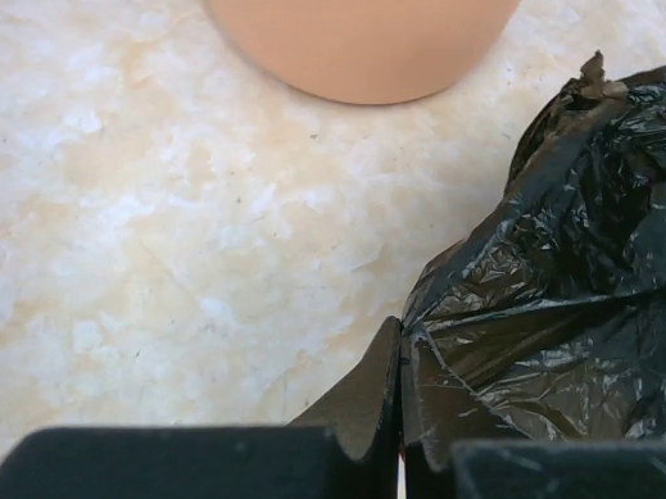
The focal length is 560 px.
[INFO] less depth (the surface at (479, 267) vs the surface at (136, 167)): The surface at (479, 267).
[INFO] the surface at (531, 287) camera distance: 17 centimetres.
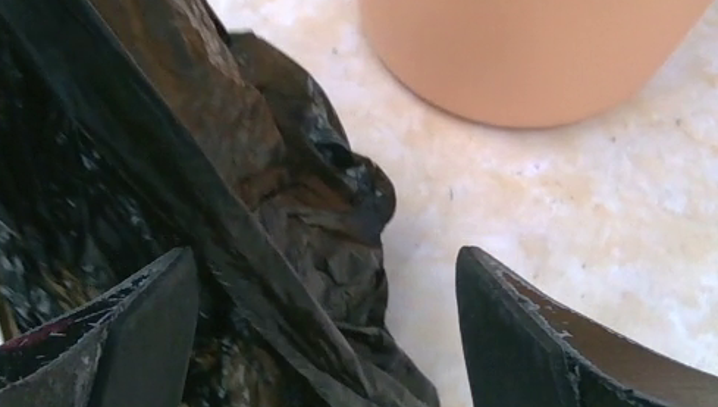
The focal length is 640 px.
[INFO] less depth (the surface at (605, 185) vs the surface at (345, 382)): The surface at (345, 382).
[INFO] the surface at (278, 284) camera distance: 15 centimetres.
